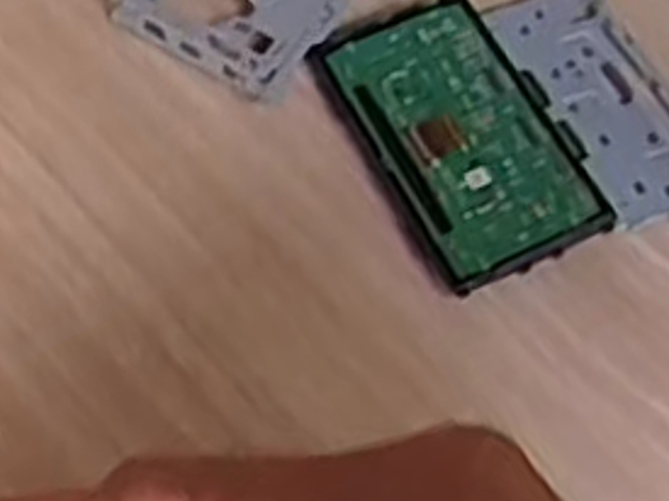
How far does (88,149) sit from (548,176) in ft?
0.952

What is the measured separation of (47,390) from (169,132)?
199 millimetres

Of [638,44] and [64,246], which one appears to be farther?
[638,44]

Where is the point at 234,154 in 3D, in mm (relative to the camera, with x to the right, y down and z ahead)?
(-65, -62, 951)

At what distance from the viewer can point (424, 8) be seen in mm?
987

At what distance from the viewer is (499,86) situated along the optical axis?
95.0cm

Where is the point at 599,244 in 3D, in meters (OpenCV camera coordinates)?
(0.165, -0.004, 0.948)

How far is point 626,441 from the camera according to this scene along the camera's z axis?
2.893 ft

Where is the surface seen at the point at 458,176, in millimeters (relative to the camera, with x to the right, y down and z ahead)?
(77, -47, 934)

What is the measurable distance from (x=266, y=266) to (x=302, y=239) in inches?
1.21

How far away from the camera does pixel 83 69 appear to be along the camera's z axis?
96.1 cm

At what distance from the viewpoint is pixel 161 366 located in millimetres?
868

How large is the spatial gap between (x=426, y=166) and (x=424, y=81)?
59 millimetres

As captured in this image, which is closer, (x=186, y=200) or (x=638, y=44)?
(x=186, y=200)

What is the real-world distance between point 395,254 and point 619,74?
208mm

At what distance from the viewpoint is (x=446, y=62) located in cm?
96.2

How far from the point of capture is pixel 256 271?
0.914 metres

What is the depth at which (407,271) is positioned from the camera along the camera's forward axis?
924 mm

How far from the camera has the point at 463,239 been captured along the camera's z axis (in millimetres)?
924
